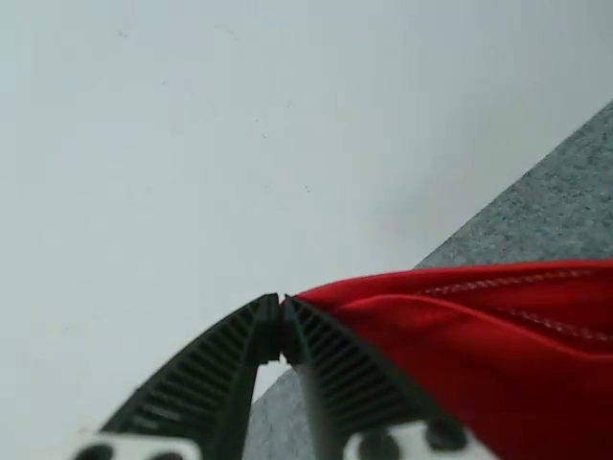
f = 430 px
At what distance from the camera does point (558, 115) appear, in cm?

approximately 36.0cm

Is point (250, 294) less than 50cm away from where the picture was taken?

yep

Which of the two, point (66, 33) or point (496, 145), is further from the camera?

point (496, 145)

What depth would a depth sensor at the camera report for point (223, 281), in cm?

approximately 37.8cm

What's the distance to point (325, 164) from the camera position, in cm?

approximately 34.8cm

